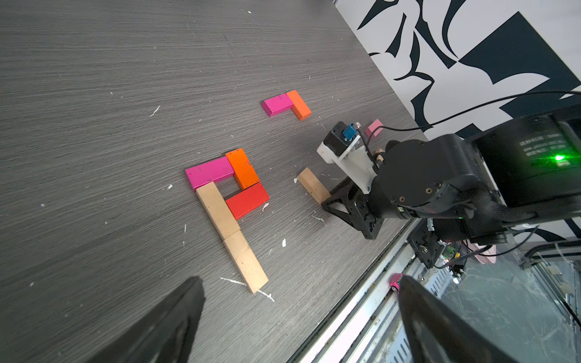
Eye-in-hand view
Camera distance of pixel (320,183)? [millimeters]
372
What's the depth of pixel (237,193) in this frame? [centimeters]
31.2
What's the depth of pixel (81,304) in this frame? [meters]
0.200
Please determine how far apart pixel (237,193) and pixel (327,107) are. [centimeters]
30.2
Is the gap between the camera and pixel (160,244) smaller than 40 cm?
yep
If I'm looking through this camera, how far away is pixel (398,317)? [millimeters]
342
